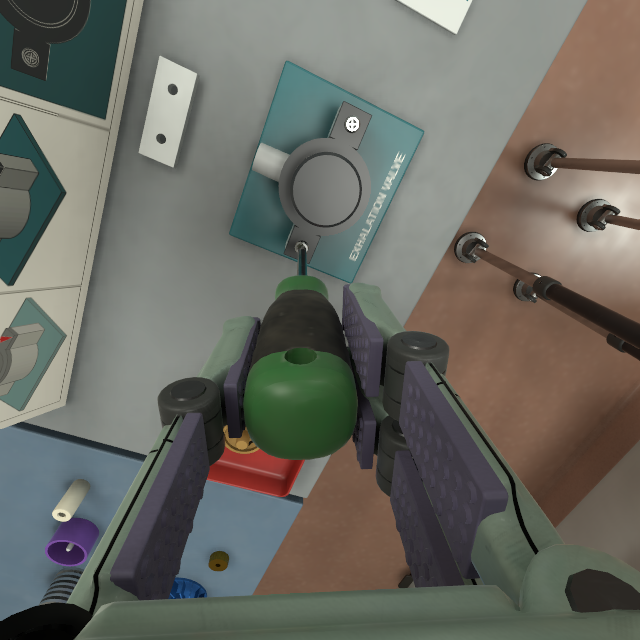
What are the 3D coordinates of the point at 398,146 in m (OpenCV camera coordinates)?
(0.064, -0.141, 0.300)

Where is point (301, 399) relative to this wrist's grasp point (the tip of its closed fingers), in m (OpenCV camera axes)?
(0.002, 0.006, -0.037)

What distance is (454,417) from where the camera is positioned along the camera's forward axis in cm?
6.6

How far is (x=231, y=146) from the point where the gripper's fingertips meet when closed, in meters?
0.24

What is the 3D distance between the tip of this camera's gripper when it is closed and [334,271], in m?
0.22

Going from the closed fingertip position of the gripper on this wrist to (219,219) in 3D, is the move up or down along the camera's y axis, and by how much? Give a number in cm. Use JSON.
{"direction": "up", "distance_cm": 10.2}

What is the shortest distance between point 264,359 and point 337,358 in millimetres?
20

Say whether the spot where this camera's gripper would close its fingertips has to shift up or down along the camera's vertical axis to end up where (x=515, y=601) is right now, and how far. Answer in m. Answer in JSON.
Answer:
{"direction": "down", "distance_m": 0.019}

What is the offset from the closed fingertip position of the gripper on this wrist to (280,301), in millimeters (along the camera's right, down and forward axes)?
(-9, -21, 14)

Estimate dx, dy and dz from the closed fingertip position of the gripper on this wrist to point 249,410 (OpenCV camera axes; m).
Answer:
(-0.012, 0.010, -0.032)

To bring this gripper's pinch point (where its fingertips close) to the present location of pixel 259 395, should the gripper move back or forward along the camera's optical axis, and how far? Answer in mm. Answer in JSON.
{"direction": "back", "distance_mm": 35}

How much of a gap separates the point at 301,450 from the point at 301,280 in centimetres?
9.1

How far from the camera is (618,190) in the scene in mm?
1112

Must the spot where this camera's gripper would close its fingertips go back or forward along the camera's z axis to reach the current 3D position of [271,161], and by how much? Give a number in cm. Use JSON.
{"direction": "forward", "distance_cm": 14.7}

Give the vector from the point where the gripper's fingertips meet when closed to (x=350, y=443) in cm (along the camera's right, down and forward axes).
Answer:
(12.7, 47.4, 133.5)

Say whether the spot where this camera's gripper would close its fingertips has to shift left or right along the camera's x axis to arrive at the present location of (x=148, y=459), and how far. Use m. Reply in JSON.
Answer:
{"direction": "left", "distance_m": 0.030}

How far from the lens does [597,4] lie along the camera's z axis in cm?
92.5

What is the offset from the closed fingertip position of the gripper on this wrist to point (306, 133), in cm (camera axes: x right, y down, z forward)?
(-0.4, -16.2, 16.4)

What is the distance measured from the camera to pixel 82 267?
1.058 feet

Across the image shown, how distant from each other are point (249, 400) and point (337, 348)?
3.0 cm
